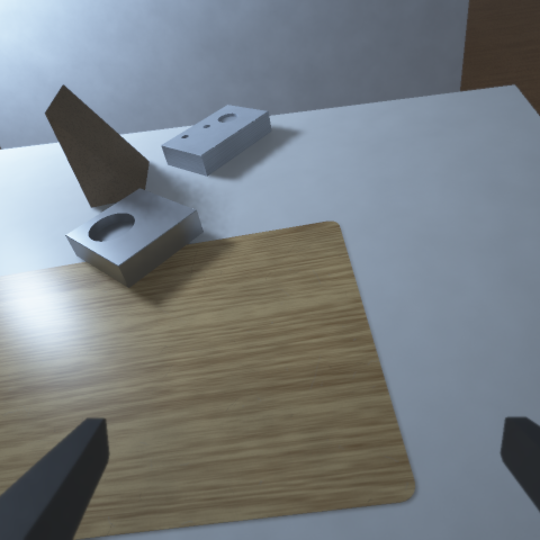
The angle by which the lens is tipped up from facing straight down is 50°.
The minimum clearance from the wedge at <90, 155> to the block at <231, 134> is 2.1cm.
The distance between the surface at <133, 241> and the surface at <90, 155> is 11.6cm.
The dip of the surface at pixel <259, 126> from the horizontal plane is 89°.
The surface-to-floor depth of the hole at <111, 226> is 0.9cm.
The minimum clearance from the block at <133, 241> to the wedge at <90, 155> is 2.5cm.
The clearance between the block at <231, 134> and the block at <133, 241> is 6.6cm.
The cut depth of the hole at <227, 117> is 0.3cm.
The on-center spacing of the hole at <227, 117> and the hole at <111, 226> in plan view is 19.5cm.
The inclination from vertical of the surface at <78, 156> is 0°.
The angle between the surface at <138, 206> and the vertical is 90°.
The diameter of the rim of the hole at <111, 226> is 3.8cm.
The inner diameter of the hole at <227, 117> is 2.2cm.
